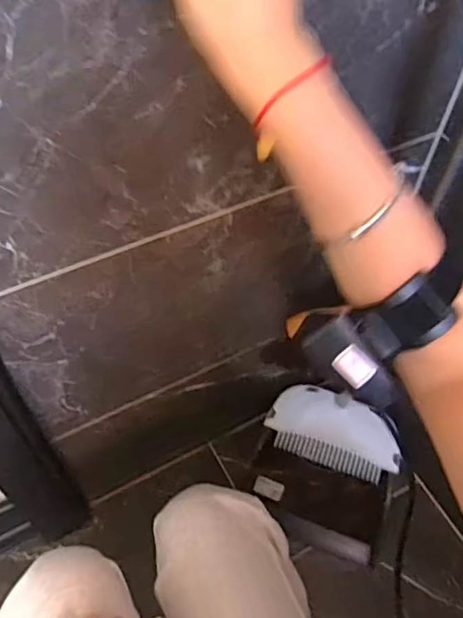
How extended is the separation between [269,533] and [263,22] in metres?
0.501

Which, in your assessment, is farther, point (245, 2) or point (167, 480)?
point (167, 480)

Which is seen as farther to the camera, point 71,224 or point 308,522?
point 308,522

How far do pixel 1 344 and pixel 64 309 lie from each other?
68mm

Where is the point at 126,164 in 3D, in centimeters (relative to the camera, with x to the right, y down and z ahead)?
(-8.5, -11.6, 44.1)

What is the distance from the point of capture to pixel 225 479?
3.190ft

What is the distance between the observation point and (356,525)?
90.3 centimetres

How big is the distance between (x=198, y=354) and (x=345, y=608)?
0.525 m

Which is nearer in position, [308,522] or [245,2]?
[245,2]

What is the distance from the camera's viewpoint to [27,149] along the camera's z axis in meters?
0.390

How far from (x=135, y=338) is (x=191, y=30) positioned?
414 mm

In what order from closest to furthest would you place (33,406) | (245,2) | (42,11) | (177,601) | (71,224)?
1. (245,2)
2. (42,11)
3. (71,224)
4. (177,601)
5. (33,406)

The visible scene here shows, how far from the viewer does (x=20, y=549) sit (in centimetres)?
89.5

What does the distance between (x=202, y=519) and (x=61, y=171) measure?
1.195 feet

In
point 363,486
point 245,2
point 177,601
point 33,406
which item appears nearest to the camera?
point 245,2

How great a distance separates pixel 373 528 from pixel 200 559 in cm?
45.6

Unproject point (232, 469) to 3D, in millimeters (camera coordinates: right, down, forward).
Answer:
(2, 286, 970)

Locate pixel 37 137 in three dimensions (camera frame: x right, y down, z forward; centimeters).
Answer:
(-13.7, -12.0, 38.7)

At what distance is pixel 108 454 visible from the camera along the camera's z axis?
3.079 feet

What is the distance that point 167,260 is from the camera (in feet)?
1.844

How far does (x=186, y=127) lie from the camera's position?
0.449 m

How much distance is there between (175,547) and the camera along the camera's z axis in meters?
0.562

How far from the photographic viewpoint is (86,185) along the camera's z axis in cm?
43.5
